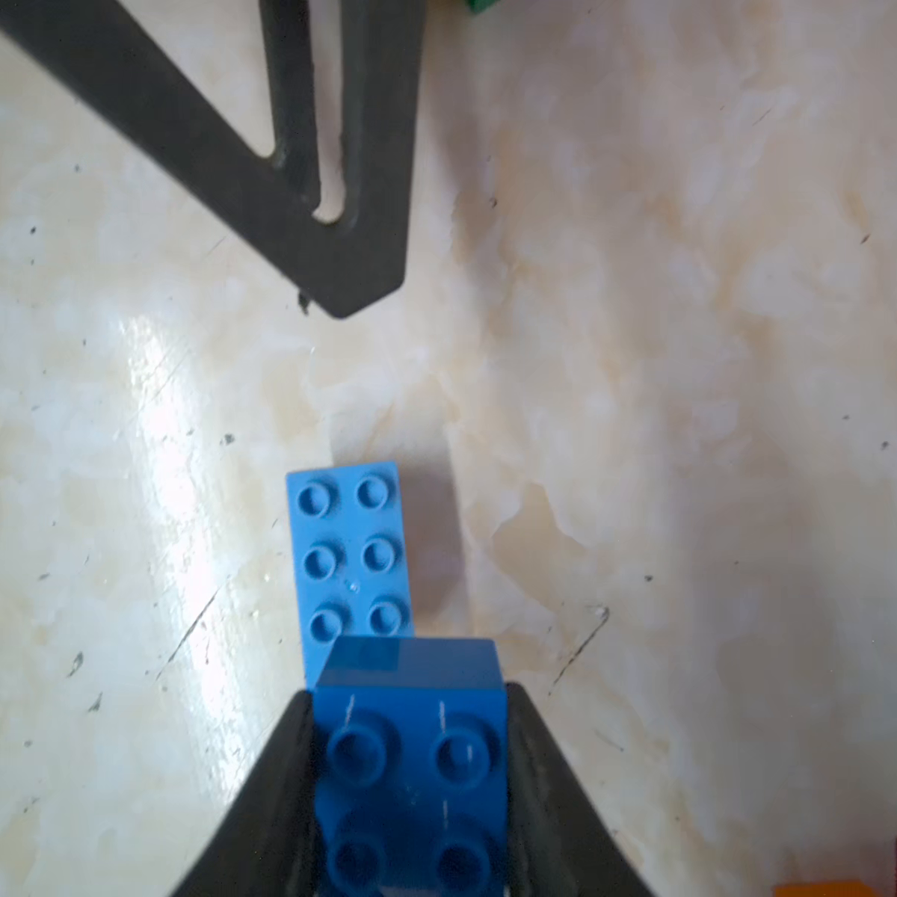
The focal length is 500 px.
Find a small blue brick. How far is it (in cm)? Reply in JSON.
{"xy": [347, 512], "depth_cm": 14.1}
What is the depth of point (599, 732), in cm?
18.0
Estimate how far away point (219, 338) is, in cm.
18.1
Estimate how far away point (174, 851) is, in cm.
17.2
